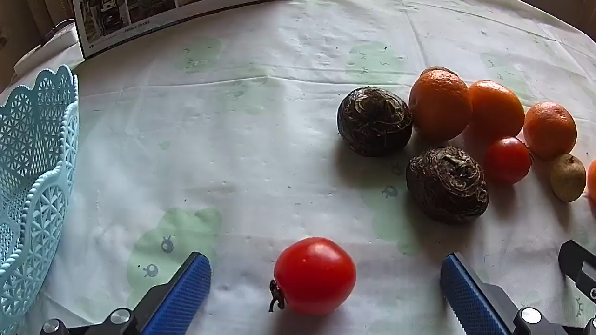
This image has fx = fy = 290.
Which side edge, right or left, could the small brown fruit at (567, 177) reach with the shorter sideways trip?
right
To list the red tomato at (315, 275) ahead of the small brown fruit at (567, 177) when naming things across the image from one edge to the other, which edge, left or right, do you begin at?
left
In a top-to-bottom list of what's in the photo, would the small brown fruit at (567, 177) be placed after the red tomato at (315, 275)?
no
